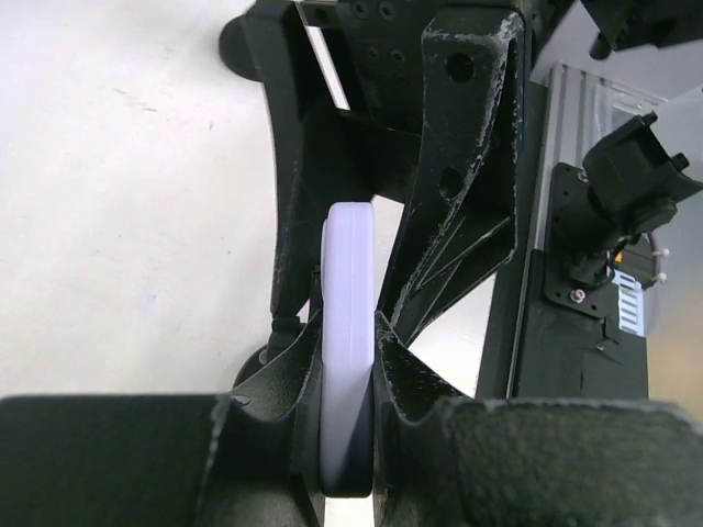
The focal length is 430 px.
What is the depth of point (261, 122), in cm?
48.9
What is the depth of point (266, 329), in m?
0.386
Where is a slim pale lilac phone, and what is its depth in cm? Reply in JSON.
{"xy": [349, 265], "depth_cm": 10.5}
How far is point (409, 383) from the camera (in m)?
0.085
